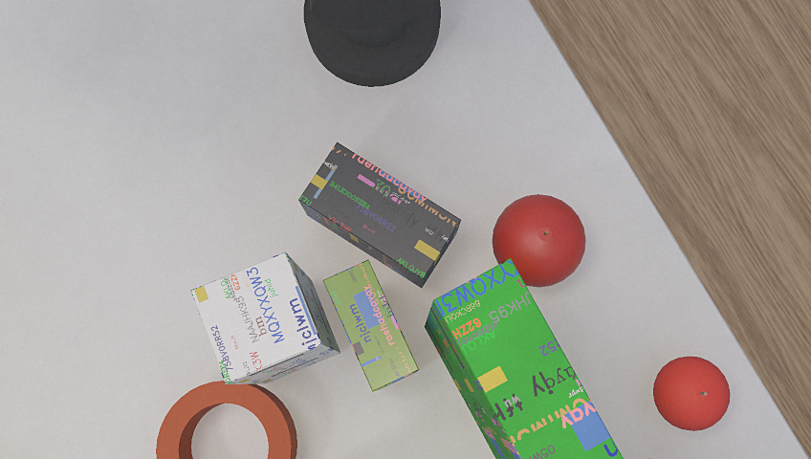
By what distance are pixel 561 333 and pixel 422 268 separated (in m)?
0.159

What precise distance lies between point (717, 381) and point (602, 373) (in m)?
0.102

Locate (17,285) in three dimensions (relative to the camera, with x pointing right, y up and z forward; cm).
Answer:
(-35.6, -5.1, 85.8)

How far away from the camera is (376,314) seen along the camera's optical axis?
2.228 ft

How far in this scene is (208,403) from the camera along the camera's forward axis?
79.4cm

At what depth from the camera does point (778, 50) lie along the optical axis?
1.647m

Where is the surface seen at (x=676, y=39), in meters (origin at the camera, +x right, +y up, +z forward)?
(0.479, 0.336, 1.650)

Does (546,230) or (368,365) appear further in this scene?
(546,230)

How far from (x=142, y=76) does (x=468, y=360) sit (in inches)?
19.26

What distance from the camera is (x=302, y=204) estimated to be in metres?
0.801

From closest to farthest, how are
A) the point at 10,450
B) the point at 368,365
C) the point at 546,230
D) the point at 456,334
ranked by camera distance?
the point at 456,334
the point at 368,365
the point at 546,230
the point at 10,450

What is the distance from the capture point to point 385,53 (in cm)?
85.7

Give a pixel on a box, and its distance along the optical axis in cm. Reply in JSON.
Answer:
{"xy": [265, 321], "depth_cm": 65.9}

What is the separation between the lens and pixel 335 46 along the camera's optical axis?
2.816ft

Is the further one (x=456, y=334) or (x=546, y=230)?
(x=546, y=230)

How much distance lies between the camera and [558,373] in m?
0.564

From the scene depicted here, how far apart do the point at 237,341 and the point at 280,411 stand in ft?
0.510

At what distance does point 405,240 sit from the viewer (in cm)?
78.6
